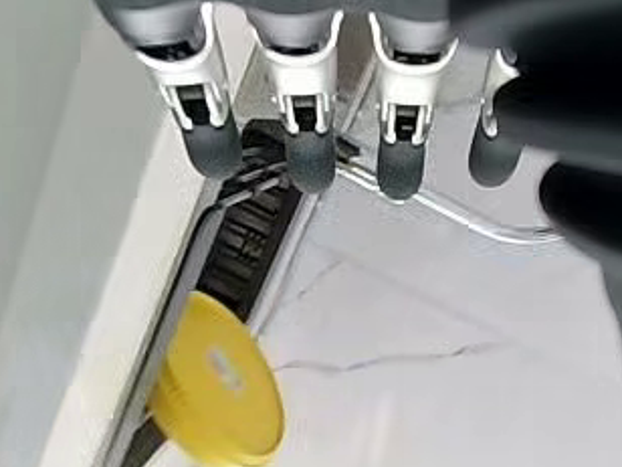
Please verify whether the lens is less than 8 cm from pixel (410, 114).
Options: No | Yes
No
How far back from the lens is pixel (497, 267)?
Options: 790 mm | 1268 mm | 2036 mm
790 mm
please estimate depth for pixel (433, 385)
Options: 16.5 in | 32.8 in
32.8 in
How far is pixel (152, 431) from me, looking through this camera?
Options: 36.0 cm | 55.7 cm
55.7 cm
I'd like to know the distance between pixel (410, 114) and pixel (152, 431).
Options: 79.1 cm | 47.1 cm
47.1 cm
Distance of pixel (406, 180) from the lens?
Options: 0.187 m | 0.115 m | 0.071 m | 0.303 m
0.187 m
